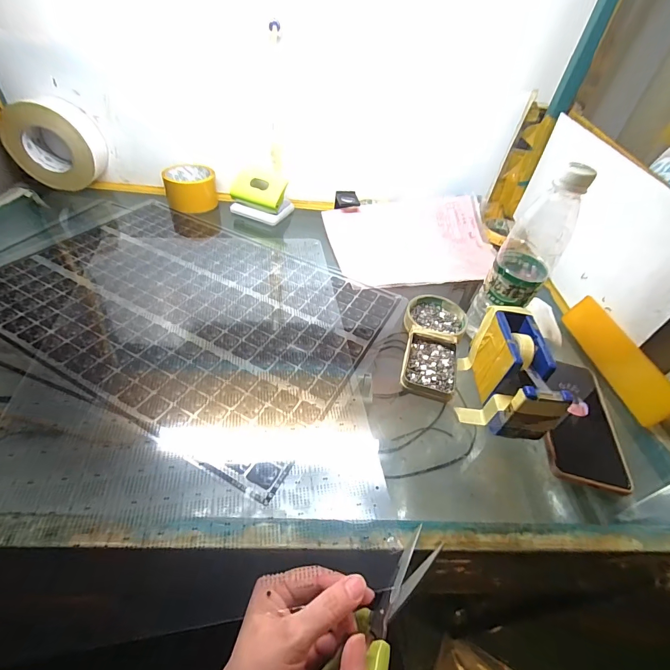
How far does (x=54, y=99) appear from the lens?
61.9cm

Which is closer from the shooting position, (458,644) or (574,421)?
(574,421)

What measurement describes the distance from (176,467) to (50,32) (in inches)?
30.82

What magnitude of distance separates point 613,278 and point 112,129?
877 millimetres

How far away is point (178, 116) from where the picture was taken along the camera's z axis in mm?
716

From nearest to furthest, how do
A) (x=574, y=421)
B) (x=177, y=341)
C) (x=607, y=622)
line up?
(x=177, y=341) < (x=574, y=421) < (x=607, y=622)

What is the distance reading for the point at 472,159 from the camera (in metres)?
0.776

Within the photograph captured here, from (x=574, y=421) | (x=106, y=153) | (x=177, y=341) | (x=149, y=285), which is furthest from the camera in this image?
(x=106, y=153)

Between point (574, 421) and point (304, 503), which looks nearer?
point (304, 503)

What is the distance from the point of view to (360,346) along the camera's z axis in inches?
17.97

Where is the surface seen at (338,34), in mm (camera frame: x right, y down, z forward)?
(7, -633, 740)

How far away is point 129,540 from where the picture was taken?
0.283 meters

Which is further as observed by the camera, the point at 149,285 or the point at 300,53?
the point at 300,53

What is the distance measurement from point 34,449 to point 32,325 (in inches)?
7.47

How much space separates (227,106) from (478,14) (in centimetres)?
55.2

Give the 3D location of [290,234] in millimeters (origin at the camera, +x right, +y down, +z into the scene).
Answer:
(-91, -205, 716)

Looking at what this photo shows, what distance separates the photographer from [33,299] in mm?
466

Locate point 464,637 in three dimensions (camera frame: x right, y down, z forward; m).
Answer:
(0.331, 0.773, 0.900)

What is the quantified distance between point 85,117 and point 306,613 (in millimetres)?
831

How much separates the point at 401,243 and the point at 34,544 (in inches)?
24.97

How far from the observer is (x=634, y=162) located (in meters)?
0.496

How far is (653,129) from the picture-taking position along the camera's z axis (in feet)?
2.103

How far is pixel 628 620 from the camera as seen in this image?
0.806 m
